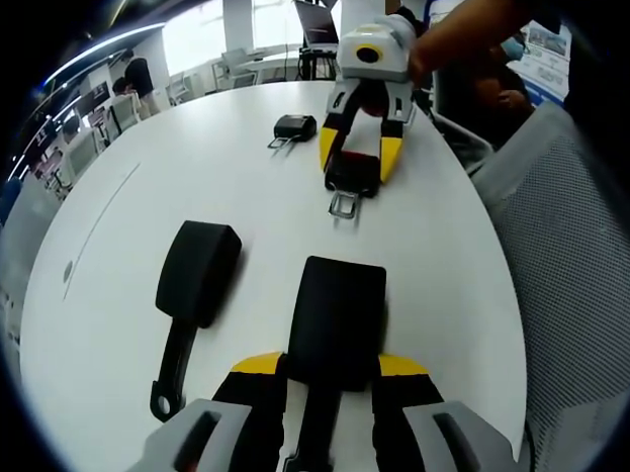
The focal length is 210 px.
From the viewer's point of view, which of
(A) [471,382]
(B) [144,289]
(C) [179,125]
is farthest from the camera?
(C) [179,125]

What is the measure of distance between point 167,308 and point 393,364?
0.471ft

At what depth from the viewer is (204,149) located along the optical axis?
277 mm

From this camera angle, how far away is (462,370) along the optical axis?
0.319 feet

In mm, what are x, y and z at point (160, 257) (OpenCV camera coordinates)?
(-146, 17, 163)

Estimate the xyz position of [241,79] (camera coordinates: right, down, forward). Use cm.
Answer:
(-74.8, -157.4, 162.1)

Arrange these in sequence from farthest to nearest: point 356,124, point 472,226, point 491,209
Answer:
1. point 356,124
2. point 491,209
3. point 472,226

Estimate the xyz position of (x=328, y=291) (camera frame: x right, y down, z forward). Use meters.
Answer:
(0.007, 0.028, 0.107)

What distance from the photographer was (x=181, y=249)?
0.13 m

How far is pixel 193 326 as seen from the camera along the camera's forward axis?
0.12 m

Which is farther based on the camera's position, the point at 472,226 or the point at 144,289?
the point at 472,226

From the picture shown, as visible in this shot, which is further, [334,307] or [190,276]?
[190,276]

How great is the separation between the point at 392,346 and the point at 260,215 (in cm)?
14.8

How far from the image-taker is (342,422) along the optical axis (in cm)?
8.8

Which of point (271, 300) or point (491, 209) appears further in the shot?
point (491, 209)

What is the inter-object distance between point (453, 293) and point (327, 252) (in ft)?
0.34

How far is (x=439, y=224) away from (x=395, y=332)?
108mm

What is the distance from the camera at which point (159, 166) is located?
0.27 m

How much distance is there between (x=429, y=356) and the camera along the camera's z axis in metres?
0.11

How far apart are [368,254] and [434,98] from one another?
74.9 centimetres

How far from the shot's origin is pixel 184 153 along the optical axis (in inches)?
11.06

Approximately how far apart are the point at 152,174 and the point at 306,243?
289 millimetres

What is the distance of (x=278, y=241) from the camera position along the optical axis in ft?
0.55
